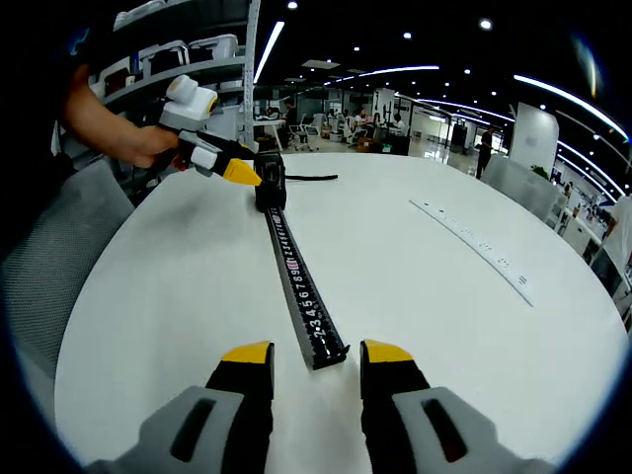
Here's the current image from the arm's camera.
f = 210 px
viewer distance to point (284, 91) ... 496 cm.
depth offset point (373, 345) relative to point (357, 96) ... -501 cm.
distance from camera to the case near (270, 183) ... 29 cm.
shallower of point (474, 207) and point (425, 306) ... Point (425, 306).
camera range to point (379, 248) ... 25 cm.
